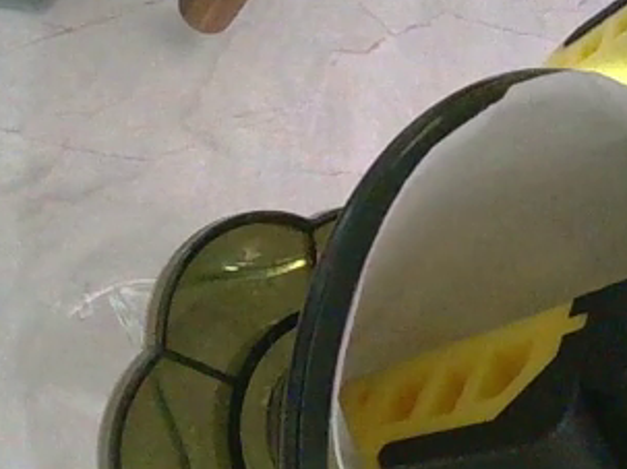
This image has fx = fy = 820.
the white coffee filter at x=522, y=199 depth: 13 cm
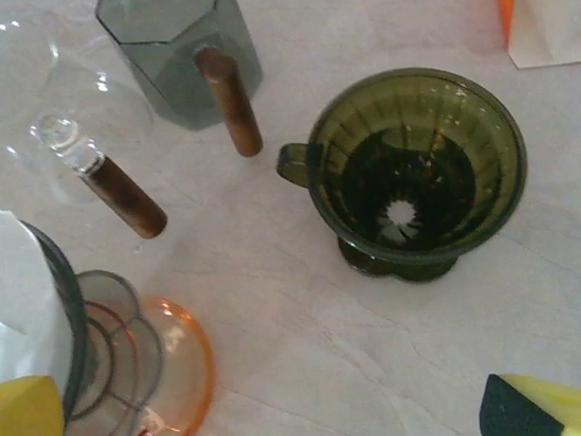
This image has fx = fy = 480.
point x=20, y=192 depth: 37 cm
